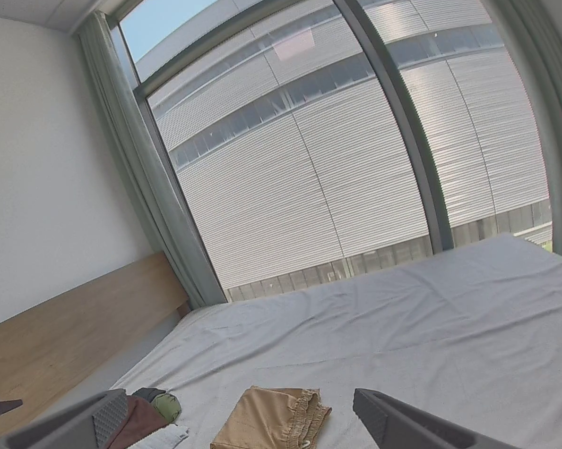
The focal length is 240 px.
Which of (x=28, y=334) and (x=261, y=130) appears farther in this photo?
(x=261, y=130)

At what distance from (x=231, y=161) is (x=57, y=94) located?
4.273ft

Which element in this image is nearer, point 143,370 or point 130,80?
point 143,370

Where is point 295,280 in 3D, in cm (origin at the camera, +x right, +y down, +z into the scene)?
(9.4, 33.7, 148.4)

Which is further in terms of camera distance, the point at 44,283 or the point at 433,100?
the point at 433,100

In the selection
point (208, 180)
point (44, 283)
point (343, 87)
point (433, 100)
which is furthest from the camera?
point (208, 180)

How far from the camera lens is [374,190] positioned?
4.393ft

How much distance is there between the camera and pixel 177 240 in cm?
146.8

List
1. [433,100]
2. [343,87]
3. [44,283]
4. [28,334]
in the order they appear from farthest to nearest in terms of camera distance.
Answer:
1. [343,87]
2. [433,100]
3. [44,283]
4. [28,334]

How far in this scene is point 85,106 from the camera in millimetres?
1369

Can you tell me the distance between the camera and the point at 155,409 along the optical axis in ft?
1.78

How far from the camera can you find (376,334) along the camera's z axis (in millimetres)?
716

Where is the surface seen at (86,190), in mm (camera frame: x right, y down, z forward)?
(-1142, -254, 1197)

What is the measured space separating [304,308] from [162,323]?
0.88 metres

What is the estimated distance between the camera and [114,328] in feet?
3.21

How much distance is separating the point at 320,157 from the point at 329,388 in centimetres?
115.2

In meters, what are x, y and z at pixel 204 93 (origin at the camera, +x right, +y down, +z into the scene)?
(-0.463, -0.868, 1.477)

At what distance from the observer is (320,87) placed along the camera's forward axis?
52.48 inches

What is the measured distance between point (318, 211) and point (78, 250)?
4.408ft

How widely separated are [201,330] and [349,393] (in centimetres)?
90.8

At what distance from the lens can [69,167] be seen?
44.24 inches

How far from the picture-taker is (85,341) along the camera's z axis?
0.81 m

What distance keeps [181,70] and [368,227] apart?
5.159 feet
